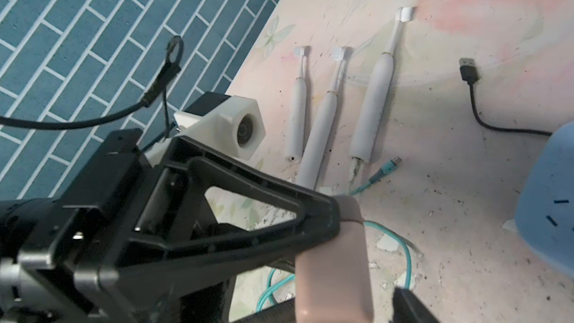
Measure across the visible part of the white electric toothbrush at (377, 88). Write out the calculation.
Physical size ≈ 23.7 cm
Opposite edges: (350, 184), (402, 7)
Apparent size = √((402 - 350)² + (184 - 7)²) = 184 px
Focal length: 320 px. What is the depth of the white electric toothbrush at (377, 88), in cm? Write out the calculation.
Distance from the camera = focal length × physical size / apparent size = 320 × 23.7 / 184 = 41.2 cm
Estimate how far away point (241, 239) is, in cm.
12.2
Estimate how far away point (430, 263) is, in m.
0.27
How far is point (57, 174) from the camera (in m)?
0.60
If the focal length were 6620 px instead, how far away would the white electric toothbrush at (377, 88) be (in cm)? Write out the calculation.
Distance from the camera = focal length × physical size / apparent size = 6620 × 23.7 / 184 = 852.7 cm
